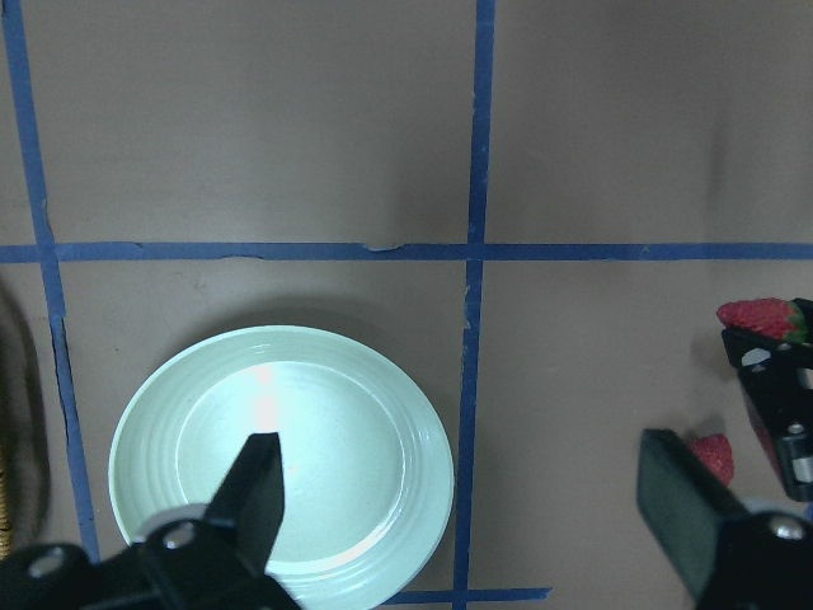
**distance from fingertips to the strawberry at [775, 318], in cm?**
19.4 centimeters

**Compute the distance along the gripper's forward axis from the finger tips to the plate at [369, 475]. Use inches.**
7.4 inches

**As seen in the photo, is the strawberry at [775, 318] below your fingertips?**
no

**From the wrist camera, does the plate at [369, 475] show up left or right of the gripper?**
left

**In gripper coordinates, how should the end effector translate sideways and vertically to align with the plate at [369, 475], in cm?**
left by 4.5 centimeters, down by 10.9 centimeters

